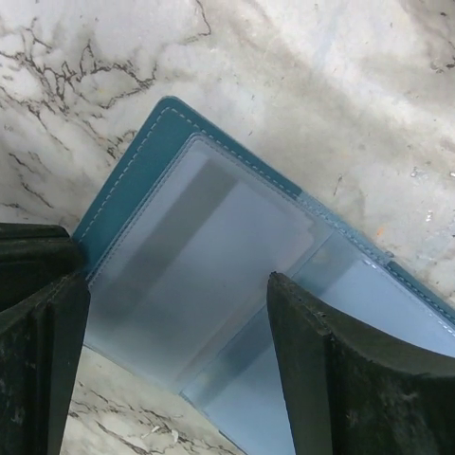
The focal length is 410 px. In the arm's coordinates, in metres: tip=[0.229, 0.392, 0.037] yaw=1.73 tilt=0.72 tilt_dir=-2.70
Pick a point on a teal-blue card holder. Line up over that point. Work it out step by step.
Teal-blue card holder: pixel (203, 256)
Where the gripper would land: (179, 278)
Offset right in the image ≈ 0.008 m
Offset up in the image ≈ 0.009 m
Image right, in the arm's axes = (cos(yaw), sin(yaw)) = (cos(1.73), sin(1.73)) = (-0.159, 0.987)
Image up, in the arm's axes = (-sin(yaw), cos(yaw)) = (-0.987, -0.159)
Move = offset right · image right + offset up · image up = 0.008 · (-0.159, 0.987) + 0.009 · (-0.987, -0.159) = (-0.010, 0.006) m
New position = tip + move = (0.229, 0.392) + (-0.010, 0.006) = (0.219, 0.398) m
Length of the move = √((-0.010)² + 0.006²) = 0.012 m
Lined up before moving (within 0.02 m)? 0.012 < 0.02, so yes
